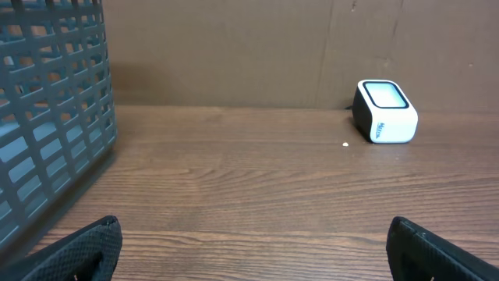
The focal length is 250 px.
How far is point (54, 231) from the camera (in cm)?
29.3
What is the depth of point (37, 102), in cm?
25.2
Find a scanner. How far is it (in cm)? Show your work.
Position in the image: (383, 111)
Opposite edges: (352, 111), (415, 111)
Size in the image = 415 - 352 = 63 px
Actual size ≈ 11.8 cm
Depth = focal length × actual size / size in the image = 250 × 11.8 / 63 = 46.8 cm
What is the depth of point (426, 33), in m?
0.544
